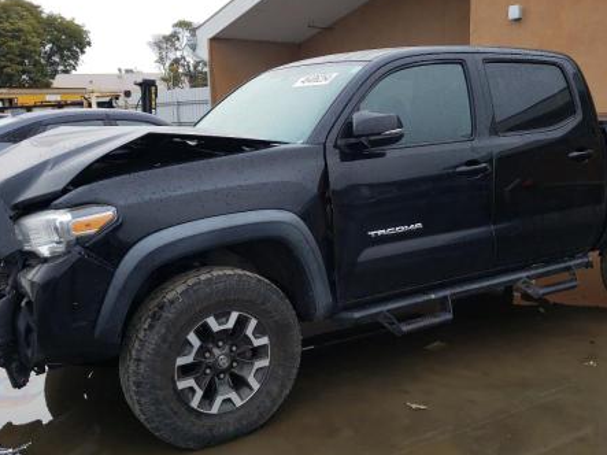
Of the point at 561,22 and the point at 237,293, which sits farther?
the point at 561,22

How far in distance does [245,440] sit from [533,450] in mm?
1341

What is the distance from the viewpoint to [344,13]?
54.4 ft

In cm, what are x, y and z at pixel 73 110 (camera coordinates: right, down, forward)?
(-292, -149, 863)

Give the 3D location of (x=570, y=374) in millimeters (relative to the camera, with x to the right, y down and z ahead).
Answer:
(1559, 860, 3767)

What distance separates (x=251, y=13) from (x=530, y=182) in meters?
12.6

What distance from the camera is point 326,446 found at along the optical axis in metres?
3.12

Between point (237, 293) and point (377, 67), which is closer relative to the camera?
point (237, 293)

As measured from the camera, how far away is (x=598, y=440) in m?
3.01

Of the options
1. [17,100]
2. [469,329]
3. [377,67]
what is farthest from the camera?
[17,100]

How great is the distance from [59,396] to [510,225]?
2782mm

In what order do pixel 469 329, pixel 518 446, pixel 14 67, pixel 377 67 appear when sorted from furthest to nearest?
pixel 14 67
pixel 469 329
pixel 377 67
pixel 518 446

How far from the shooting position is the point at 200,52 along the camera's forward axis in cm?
1765

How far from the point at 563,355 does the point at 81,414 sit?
9.35 ft

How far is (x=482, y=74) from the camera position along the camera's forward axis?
394 cm

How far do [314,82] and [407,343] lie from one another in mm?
1842

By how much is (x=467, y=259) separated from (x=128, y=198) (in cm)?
193

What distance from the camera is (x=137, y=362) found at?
114 inches

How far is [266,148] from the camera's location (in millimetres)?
3261

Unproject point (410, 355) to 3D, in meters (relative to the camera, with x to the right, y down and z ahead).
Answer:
(0.69, 0.82, 4.20)

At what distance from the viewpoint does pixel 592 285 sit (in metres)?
5.55

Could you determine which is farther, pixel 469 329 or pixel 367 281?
pixel 469 329

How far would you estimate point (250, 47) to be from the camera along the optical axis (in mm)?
17375
